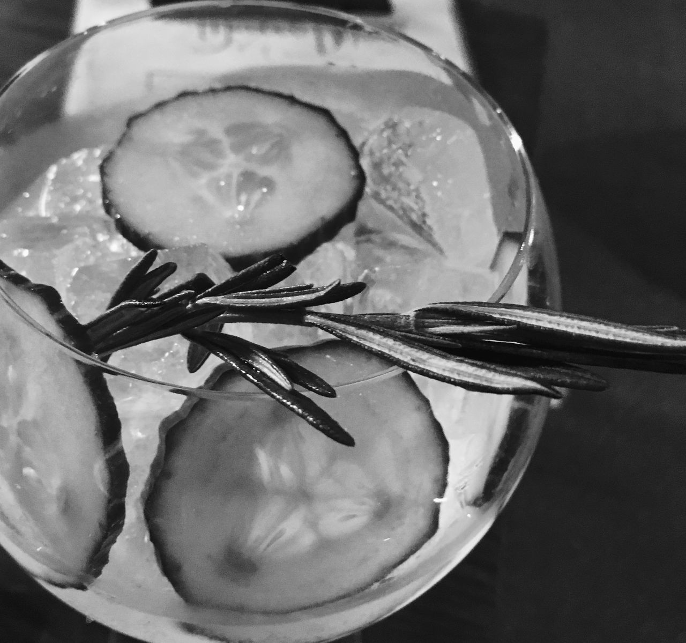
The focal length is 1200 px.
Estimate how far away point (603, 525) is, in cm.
23.9
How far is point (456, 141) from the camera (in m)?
0.237
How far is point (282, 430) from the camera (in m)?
0.157
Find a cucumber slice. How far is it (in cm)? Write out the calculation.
Pixel: (294, 489)
Edge pixels: (154, 542), (442, 436)
Span in pixels = √((442 − 154)² + (542 − 436)²) = 307 px
Physical span ≈ 4.1 cm
Distance = focal length × physical span / span in pixels = 1200 × 4.1 / 307 = 16.0 cm
